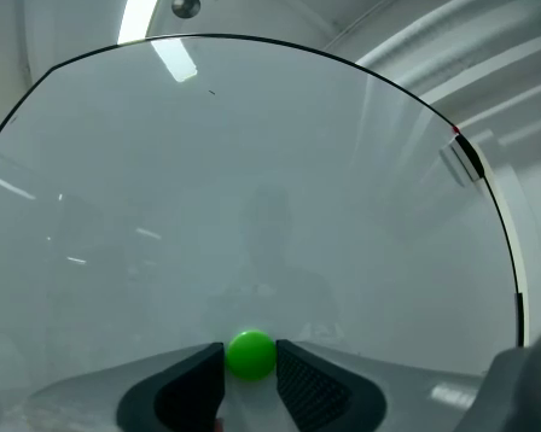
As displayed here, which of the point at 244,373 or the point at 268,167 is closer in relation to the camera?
the point at 244,373

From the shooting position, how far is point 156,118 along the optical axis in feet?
0.499

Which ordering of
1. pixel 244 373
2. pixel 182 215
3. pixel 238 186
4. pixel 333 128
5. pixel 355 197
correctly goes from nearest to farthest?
1. pixel 244 373
2. pixel 182 215
3. pixel 238 186
4. pixel 355 197
5. pixel 333 128

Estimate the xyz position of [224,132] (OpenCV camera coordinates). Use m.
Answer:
(-0.041, -0.079, 0.161)

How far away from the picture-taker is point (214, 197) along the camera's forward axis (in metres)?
0.129

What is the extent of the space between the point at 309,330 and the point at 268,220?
8.7 centimetres

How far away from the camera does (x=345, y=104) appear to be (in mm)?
248

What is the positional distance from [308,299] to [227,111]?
7.38 inches

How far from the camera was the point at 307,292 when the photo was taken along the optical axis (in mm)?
116

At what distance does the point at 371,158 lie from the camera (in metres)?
0.202

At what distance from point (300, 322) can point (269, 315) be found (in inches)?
0.91

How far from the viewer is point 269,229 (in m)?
0.129

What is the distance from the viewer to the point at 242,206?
5.17 inches

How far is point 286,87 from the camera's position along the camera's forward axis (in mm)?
226

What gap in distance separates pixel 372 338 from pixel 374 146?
211 millimetres

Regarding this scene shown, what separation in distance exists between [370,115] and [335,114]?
0.258 feet

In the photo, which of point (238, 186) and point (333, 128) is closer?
point (238, 186)

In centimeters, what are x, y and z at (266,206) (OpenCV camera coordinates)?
(-0.3, -0.7, 13.6)

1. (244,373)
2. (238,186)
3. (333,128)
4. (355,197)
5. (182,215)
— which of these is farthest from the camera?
(333,128)

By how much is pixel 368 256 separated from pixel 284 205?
8.2 centimetres

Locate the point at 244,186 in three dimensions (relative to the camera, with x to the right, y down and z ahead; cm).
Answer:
(-1.9, -2.3, 14.0)

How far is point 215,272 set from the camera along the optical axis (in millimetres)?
107

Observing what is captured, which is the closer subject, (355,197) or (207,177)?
(207,177)
